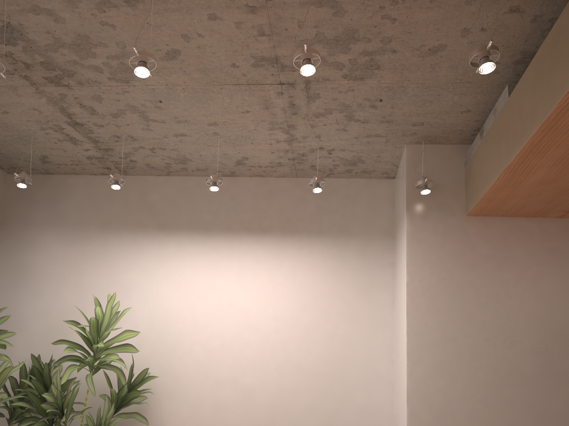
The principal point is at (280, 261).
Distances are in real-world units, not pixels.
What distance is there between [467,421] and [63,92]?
12.2ft

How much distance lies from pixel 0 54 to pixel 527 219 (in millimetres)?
3855

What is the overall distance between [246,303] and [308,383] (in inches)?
35.9

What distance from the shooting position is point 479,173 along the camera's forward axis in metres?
3.48

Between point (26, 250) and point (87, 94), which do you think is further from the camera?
point (26, 250)

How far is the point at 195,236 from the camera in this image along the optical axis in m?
4.75

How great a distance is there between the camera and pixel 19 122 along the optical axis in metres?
4.00

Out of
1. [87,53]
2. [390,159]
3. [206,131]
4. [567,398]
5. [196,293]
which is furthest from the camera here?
[196,293]

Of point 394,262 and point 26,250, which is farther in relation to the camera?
point 26,250

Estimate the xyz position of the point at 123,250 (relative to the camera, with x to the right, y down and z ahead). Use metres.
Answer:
(-1.54, -0.09, 4.79)

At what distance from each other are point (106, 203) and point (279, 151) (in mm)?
1903

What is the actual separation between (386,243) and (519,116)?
1.96 m

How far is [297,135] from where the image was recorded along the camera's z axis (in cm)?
394

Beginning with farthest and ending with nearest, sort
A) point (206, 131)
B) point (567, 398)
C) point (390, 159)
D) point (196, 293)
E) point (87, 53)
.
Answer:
1. point (196, 293)
2. point (390, 159)
3. point (206, 131)
4. point (567, 398)
5. point (87, 53)

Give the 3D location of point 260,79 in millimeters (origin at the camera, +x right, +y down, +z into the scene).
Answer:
(-131, -1194, 3231)

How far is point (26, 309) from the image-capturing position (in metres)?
4.75

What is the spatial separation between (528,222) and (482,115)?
0.90m

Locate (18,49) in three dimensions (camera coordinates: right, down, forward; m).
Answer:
(-1.64, -1.32, 3.06)

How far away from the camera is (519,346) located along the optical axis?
3535 millimetres

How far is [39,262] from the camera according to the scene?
4851 millimetres

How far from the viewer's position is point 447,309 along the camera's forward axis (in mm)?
3647

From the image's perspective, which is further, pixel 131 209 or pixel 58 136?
pixel 131 209

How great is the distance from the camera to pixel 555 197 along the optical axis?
333 centimetres
